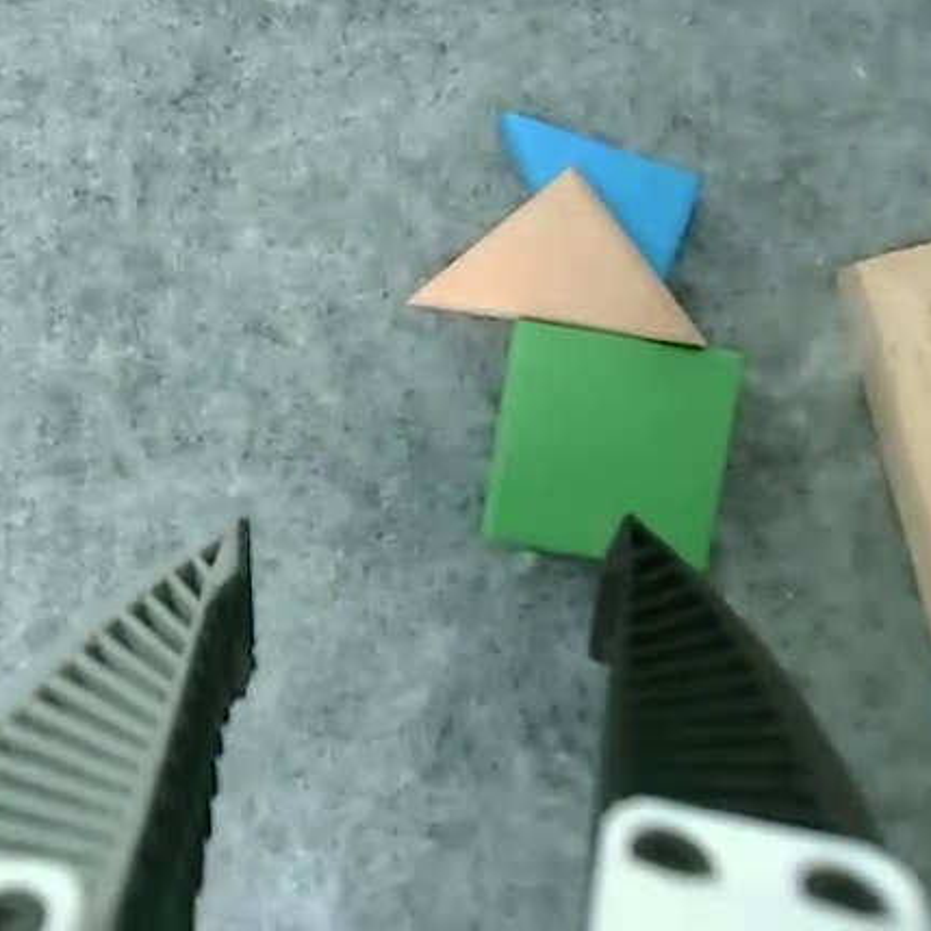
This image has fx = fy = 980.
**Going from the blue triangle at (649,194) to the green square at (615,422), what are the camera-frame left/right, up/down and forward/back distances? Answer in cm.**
0.7 to the left, 3.4 down, 0.8 back

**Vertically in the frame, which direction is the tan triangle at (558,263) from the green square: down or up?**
up

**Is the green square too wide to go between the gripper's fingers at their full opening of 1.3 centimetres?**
Yes.

